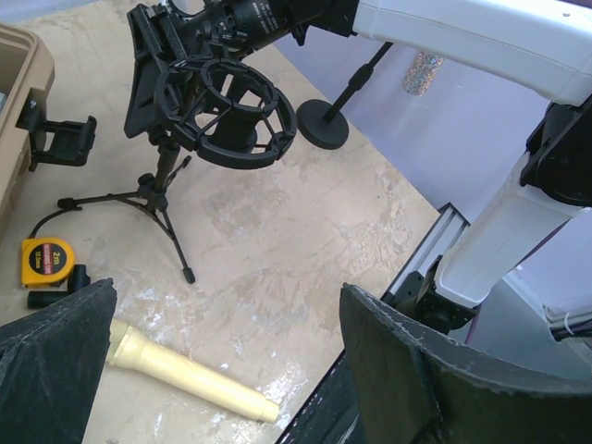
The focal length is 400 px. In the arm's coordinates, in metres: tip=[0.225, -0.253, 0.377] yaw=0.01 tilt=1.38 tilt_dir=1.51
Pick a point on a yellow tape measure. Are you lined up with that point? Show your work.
Yellow tape measure: pixel (48, 254)
Spot straight below the gripper: (134, 399)
Error right in the picture ≈ -0.121 m
Error up in the picture ≈ 0.147 m
Picture right, in the arm's axes = (cos(yaw), sin(yaw)) = (cos(0.01), sin(0.01)) = (1.000, 0.010)
Picture up, in the arm's axes = (-sin(yaw), cos(yaw)) = (-0.010, 1.000)
Move = error right × picture right + error up × picture up = -0.121 × (1.000, 0.010) + 0.147 × (-0.010, 1.000) = (-0.122, 0.146) m
Target = tip + move = (0.225, -0.253) + (-0.122, 0.146) = (0.103, -0.107) m
Distance to move = √((-0.122)² + 0.146²) = 0.190 m
Lined up (within 0.02 m)? 0.190 ≥ 0.02, so no
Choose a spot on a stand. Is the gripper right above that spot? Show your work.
Stand: pixel (152, 190)
Spot straight below the gripper: (134, 399)
Error right in the picture ≈ -0.018 m, after correcting for the viewing angle (in raw pixels, the point is right of the landing spot)
Error up in the picture ≈ 0.228 m
Picture right, in the arm's axes = (cos(yaw), sin(yaw)) = (cos(0.01), sin(0.01)) = (1.000, 0.010)
Picture up, in the arm's axes = (-sin(yaw), cos(yaw)) = (-0.010, 1.000)
Move = error right × picture right + error up × picture up = -0.018 × (1.000, 0.010) + 0.228 × (-0.010, 1.000) = (-0.020, 0.228) m
Target = tip + move = (0.225, -0.253) + (-0.020, 0.228) = (0.205, -0.025) m
Distance to move = √((-0.020)² + 0.228²) = 0.229 m
Lined up (within 0.02 m)? 0.229 ≥ 0.02, so no
